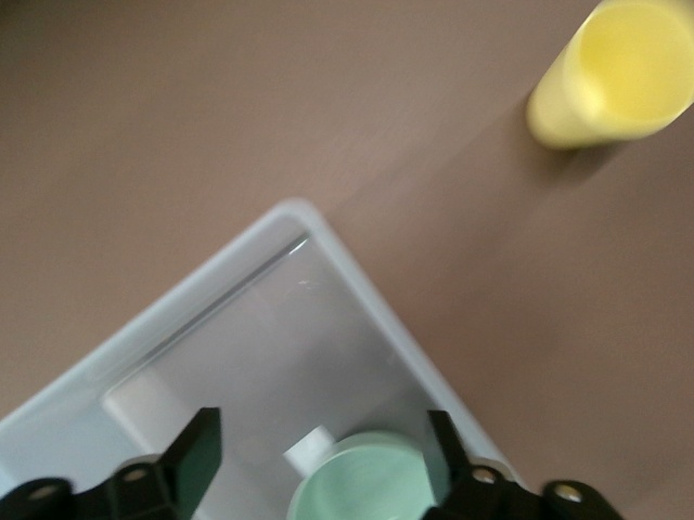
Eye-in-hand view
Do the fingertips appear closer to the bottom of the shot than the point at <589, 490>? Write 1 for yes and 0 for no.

0

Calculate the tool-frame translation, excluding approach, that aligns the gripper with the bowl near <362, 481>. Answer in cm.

2.0 right / 12.4 down

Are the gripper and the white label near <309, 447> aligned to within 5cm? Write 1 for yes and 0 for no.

0

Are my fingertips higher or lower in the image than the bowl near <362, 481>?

higher

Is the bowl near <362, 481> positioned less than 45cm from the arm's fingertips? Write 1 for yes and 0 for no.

1

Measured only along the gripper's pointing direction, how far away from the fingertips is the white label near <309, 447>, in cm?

16.1

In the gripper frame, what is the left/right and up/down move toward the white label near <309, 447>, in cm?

2.2 left / 9.9 down

